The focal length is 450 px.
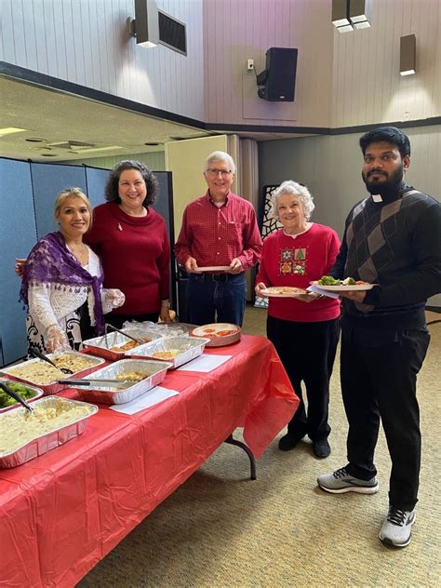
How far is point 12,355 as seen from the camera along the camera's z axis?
3844 mm

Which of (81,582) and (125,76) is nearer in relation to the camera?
(81,582)

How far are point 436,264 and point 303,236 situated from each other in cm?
78

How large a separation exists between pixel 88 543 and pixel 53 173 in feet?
11.8

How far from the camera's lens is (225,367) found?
1.69 metres

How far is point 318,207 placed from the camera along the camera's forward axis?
6191mm

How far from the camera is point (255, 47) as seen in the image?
5449 mm

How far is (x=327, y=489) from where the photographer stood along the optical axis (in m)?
2.04

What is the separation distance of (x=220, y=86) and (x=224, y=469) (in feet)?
15.6

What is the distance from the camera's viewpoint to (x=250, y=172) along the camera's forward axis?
6145mm

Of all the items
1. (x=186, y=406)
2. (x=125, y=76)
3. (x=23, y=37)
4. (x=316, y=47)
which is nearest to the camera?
(x=186, y=406)

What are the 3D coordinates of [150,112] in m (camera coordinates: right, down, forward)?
(-0.74, -1.93, 4.71)

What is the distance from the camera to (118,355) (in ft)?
5.42

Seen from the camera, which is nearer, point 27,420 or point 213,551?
point 27,420

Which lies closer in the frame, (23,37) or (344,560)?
(344,560)

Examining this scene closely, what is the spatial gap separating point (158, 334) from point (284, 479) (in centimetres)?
96

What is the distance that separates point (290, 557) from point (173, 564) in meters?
0.43

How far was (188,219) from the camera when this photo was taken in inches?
102

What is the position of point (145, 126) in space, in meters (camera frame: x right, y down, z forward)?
(-0.92, -2.04, 5.44)

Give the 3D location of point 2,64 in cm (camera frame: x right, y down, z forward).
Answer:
(-158, -166, 323)

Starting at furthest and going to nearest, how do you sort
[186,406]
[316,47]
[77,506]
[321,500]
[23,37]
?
[316,47] > [23,37] > [321,500] > [186,406] > [77,506]

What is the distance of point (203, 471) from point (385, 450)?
1003 millimetres

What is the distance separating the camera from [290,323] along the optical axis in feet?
7.35
